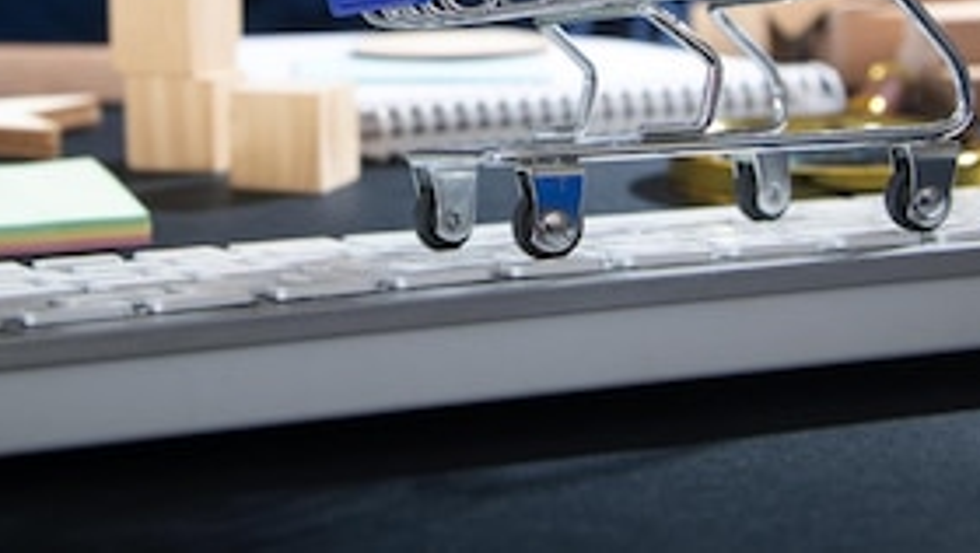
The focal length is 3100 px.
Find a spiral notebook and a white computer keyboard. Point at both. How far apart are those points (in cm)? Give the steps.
Spiral notebook: at (523, 85), depth ≈ 77.4 cm
White computer keyboard: at (575, 309), depth ≈ 51.9 cm
Offset across the image ≈ 2.7 cm
Depth offset = 77.4 − 51.9 = 25.5 cm
Straight-line distance = √(offset across the image² + depth offset²) = √(2.7² + 25.5²) = 25.6 cm
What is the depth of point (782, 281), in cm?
52.7
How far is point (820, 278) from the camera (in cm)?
53.0
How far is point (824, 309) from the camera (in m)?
0.53
